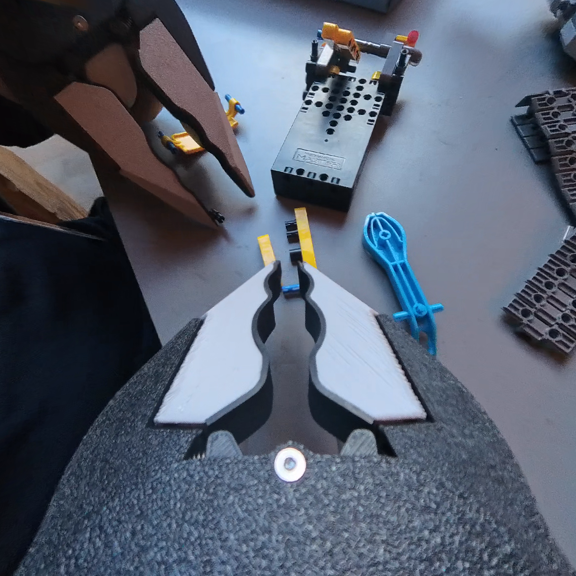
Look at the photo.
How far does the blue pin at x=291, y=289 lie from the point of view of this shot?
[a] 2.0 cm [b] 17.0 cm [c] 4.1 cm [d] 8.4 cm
[b] 17.0 cm
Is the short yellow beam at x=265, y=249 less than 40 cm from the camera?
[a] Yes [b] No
[a] Yes
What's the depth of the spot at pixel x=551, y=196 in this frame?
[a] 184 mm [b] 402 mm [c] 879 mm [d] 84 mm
[a] 184 mm
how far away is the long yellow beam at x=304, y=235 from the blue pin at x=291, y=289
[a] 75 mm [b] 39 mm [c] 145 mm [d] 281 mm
[b] 39 mm
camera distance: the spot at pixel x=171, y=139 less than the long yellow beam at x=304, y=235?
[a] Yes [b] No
[b] No
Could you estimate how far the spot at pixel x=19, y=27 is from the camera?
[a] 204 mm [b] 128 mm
[b] 128 mm
